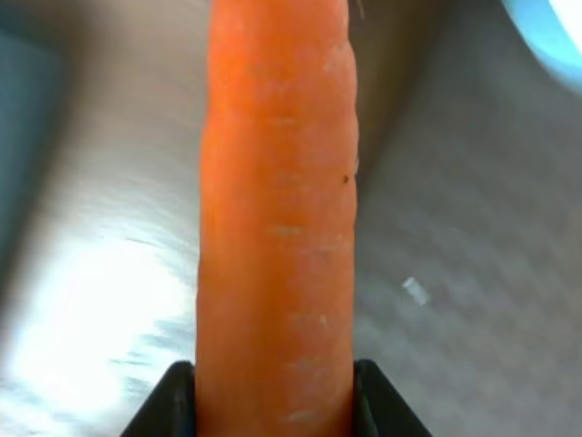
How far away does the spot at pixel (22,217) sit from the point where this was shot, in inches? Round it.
The depth is 8 inches.
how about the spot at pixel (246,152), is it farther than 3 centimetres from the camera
yep
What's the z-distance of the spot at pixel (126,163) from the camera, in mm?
Estimated at 200 millimetres.
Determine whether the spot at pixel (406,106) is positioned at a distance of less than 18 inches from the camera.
yep
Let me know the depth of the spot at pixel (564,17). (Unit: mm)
About 168 millimetres.
